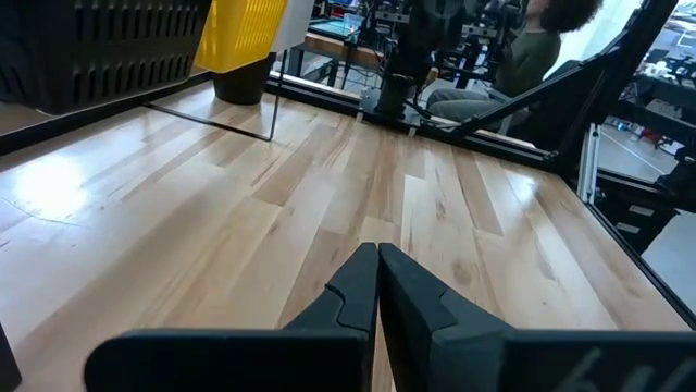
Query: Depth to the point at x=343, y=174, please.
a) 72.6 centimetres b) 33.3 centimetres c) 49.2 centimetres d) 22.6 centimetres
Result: c) 49.2 centimetres
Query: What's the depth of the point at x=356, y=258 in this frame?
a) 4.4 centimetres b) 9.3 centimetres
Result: b) 9.3 centimetres
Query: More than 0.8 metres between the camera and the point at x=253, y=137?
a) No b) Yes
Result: a) No
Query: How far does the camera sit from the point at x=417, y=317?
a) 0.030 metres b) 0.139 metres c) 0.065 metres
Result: c) 0.065 metres
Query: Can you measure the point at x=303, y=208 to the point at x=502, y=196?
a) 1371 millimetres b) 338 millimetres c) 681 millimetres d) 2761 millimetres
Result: b) 338 millimetres
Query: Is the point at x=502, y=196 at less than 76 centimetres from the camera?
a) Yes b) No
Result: a) Yes
